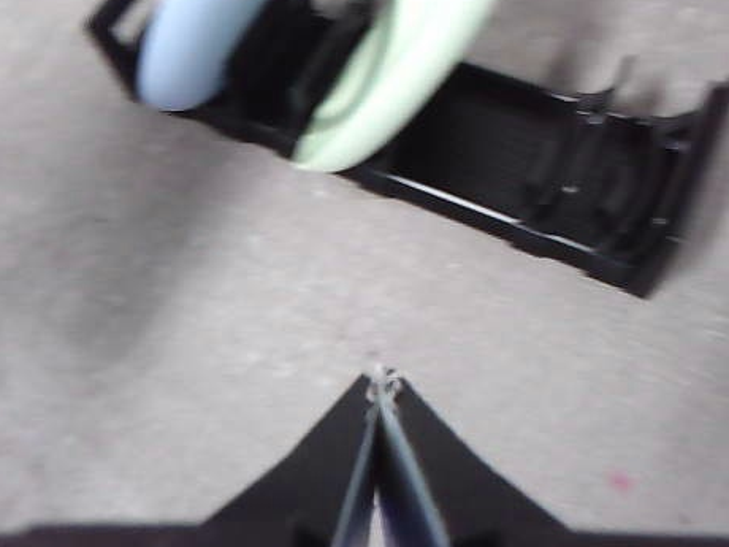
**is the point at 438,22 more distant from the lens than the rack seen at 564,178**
Nope.

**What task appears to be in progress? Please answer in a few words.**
Possibly loading or unloading a dish rack.

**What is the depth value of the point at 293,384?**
Roughly 17.4 inches.

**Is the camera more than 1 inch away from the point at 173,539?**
Yep.

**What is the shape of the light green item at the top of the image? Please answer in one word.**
Round

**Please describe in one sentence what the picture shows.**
A dark gripper points towards a pale, mottled surface on which a black rack holds a light blue dish and a light green dish.

